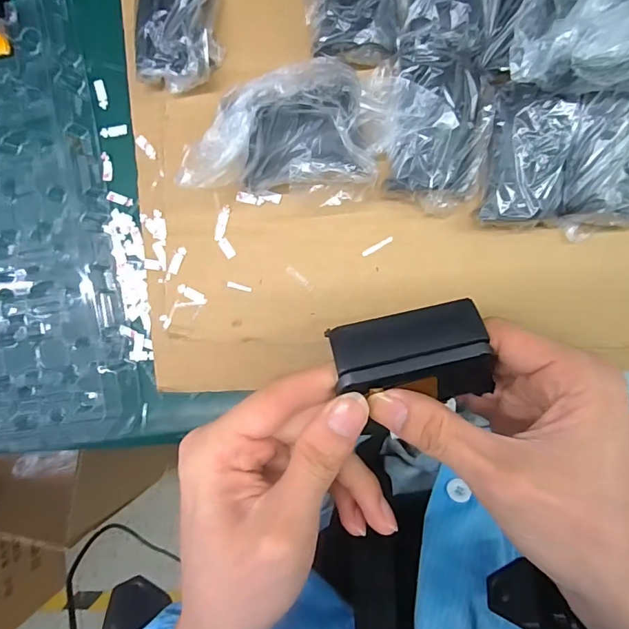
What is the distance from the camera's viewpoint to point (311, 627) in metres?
0.34

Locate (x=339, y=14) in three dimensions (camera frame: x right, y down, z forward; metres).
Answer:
(0.014, -0.159, 0.237)

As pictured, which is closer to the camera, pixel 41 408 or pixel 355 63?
pixel 355 63

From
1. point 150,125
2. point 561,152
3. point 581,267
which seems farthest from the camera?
point 150,125

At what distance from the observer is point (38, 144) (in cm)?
29.5

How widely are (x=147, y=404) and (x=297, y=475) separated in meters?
0.16

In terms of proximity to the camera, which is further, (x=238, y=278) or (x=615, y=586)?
(x=238, y=278)

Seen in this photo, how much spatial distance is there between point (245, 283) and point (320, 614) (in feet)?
0.85

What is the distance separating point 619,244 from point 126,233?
0.30m

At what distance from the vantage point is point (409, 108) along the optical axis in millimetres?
232

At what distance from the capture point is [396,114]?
235mm

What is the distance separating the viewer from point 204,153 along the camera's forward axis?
0.778ft

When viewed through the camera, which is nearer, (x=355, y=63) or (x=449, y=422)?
(x=449, y=422)

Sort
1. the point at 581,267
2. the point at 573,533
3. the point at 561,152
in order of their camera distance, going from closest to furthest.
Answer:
the point at 573,533, the point at 561,152, the point at 581,267

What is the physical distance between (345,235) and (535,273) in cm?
11.3

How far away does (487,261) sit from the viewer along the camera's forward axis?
25.9 cm

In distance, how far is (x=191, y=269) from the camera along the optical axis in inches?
11.05

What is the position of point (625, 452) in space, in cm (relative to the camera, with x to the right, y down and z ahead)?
(11.9, 5.3, 16.4)

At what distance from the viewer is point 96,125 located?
0.960 feet

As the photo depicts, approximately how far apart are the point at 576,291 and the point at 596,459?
12.2cm

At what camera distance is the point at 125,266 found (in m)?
0.29

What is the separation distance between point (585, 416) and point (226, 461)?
0.472ft

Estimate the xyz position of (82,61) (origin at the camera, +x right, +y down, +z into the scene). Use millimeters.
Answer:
(-146, -160, 293)
